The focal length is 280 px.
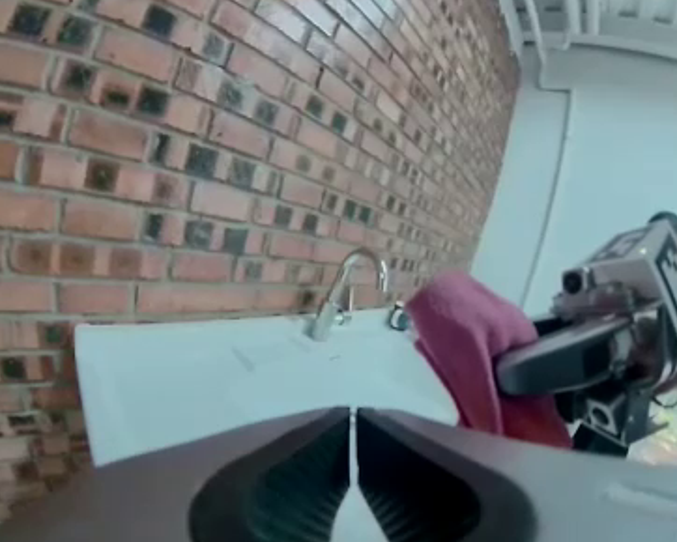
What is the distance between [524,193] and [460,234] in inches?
25.05

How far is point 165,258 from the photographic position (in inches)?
17.05

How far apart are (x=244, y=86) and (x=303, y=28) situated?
188 mm

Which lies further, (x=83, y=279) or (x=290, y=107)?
(x=290, y=107)

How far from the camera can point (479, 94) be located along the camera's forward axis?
3.737ft

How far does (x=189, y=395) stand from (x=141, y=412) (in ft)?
0.26

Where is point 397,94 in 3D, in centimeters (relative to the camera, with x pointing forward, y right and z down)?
(72.0, 16.5, -50.6)

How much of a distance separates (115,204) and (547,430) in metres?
0.54

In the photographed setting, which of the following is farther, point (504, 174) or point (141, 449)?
point (504, 174)

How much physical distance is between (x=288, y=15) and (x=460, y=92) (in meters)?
0.87

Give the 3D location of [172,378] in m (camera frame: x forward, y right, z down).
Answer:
(0.395, -0.262, 0.169)

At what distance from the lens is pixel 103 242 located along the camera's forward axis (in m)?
0.35

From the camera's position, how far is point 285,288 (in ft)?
2.14

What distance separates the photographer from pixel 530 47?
5.024 feet

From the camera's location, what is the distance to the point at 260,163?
0.51 m

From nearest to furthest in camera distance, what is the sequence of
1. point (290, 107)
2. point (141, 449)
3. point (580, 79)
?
point (141, 449) → point (290, 107) → point (580, 79)

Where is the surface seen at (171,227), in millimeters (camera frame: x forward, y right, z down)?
(424, -275, -72)

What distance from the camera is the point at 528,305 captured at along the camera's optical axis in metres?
1.51

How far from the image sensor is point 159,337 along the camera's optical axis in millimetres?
436

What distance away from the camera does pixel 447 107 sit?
37.37 inches

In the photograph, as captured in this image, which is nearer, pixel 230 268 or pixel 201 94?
pixel 201 94

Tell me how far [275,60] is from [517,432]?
2.029 ft

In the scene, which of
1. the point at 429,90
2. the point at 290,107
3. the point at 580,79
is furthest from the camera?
the point at 580,79
